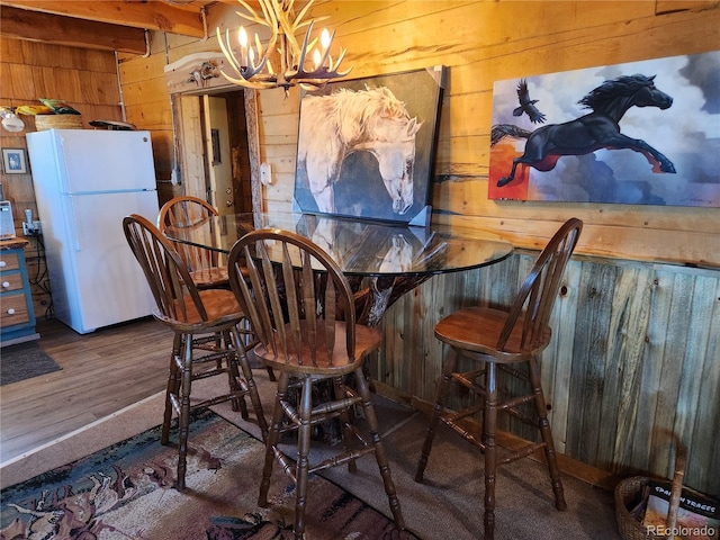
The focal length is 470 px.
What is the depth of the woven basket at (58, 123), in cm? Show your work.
Opposite edges: (34, 122), (82, 120)
Actual size ≈ 36.2 cm
Apparent size = √((82 − 34)² + (122 − 120)²) = 48 px
Depth = focal length × actual size / apparent size = 470 × 36.2 / 48 = 354.5 cm
